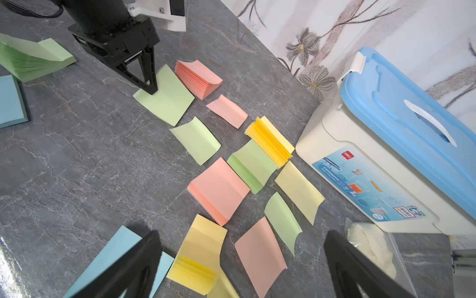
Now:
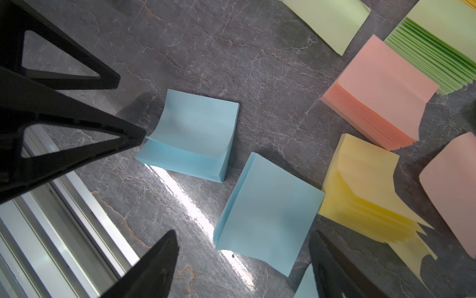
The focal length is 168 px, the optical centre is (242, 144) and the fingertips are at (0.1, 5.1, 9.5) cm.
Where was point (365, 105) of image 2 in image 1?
[206, 197]
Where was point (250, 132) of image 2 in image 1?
[128, 209]
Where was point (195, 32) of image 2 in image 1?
[105, 131]
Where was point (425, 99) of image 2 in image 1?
[243, 196]
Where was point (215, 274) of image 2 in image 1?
out of view
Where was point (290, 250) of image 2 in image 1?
out of view
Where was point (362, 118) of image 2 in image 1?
[206, 205]
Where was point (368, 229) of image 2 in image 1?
[194, 283]
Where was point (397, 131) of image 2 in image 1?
[221, 215]
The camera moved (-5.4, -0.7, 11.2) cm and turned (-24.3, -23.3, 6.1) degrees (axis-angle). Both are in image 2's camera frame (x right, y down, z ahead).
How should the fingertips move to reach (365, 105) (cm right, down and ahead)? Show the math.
In image 1: (206, 197)
Lens distortion: small
Without the rotation = (206, 197) rotated by (24.3, 23.3, -6.1) degrees = (278, 123)
Parallax in x = 278 − 365 = -87 px
Pixels from centre = 278 − 242 = 36 px
Depth = (focal length × move right − pixels from centre × move ahead) ÷ parallax = (168 × (-5.4) − 36 × 11.2) ÷ (-87) = (-907.2 − 403.2) ÷ (-87) = -1310.4 ÷ (-87) = 15.1 cm
Right of the camera ≈ 11.1 cm
Down from the camera ≈ -3.2 cm
From the fingertips = (right, down, depth) − fingertips = (11.1, -3.2, 15.1) − (0.1, 5.1, 9.5) = (11.0, -8.3, 5.6) cm
If I closed now, would that point be between the fingertips? no
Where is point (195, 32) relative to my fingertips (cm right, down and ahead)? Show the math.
In image 1: (105, 131)
Lens distortion: small, but non-square pixels can throw off triangulation
Depth by eye ≈ 19.6 cm
Right of the camera ≈ -5.5 cm
Down from the camera ≈ -12.2 cm
From the fingertips = (right, down, depth) − fingertips = (-5.5, -12.2, 19.6) − (0.1, 5.1, 9.5) = (-5.6, -17.3, 10.1) cm
If I closed now, would that point be between the fingertips? no
